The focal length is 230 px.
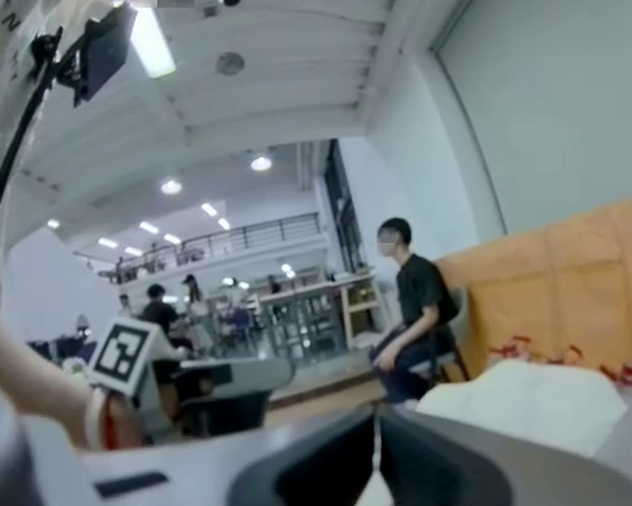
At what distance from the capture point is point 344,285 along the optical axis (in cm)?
244.2

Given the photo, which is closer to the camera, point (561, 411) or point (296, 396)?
point (561, 411)

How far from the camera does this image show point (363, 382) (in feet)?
5.792

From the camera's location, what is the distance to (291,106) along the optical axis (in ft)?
7.814

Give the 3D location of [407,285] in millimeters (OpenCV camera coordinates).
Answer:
(511, 178, 1243)

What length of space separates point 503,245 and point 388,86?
1809 mm

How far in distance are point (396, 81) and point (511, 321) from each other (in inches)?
80.70

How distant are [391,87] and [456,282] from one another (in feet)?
5.842

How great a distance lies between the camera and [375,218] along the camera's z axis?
283.8cm

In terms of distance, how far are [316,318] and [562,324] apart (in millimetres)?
2436

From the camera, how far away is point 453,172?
4.196ft

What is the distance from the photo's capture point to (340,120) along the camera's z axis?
98.30 inches

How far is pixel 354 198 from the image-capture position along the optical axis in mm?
3601

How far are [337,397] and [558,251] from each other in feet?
5.729

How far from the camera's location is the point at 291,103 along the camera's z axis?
234.3cm

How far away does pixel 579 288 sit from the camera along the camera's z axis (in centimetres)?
51.4

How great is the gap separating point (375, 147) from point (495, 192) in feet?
5.107

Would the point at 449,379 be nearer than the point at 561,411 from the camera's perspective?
No

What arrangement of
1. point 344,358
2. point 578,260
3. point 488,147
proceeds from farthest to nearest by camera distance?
point 344,358 → point 488,147 → point 578,260

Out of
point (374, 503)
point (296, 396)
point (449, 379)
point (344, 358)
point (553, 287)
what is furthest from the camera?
point (344, 358)

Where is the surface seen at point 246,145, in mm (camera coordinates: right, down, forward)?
(-748, -1123, 2463)

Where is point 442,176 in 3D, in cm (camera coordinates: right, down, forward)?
(81.4, -54.0, 140.1)

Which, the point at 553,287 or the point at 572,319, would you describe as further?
the point at 553,287
